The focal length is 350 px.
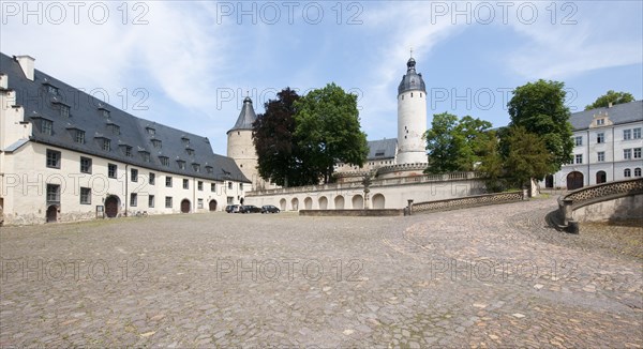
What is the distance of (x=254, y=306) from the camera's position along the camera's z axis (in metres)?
5.21

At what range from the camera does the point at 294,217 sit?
2809 cm

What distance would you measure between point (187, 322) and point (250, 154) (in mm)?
66008

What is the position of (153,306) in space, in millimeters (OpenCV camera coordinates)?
(-2516, 1985, 5266)

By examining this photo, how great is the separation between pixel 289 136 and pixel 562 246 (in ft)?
135

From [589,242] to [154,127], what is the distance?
53.4 metres

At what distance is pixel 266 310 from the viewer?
5016mm

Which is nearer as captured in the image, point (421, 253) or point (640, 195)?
point (421, 253)

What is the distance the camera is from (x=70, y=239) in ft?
45.4

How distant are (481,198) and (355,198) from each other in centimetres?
1982

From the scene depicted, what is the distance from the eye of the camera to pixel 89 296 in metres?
5.90

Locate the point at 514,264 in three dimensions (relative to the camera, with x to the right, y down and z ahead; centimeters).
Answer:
(456, 214, 828)

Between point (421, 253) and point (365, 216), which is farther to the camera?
point (365, 216)

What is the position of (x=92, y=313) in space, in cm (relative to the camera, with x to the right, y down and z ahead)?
(-330, 200, 507)

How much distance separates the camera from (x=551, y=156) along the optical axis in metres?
31.5

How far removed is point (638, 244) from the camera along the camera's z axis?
446 inches

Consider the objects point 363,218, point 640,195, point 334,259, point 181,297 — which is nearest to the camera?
point 181,297

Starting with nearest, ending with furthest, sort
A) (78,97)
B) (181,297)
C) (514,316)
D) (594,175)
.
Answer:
(514,316) < (181,297) < (78,97) < (594,175)

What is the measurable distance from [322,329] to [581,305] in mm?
4224

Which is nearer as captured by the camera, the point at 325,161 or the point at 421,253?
the point at 421,253

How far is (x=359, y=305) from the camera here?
520 centimetres

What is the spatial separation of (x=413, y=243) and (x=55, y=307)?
9434 mm

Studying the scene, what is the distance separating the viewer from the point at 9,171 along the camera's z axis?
27.5m
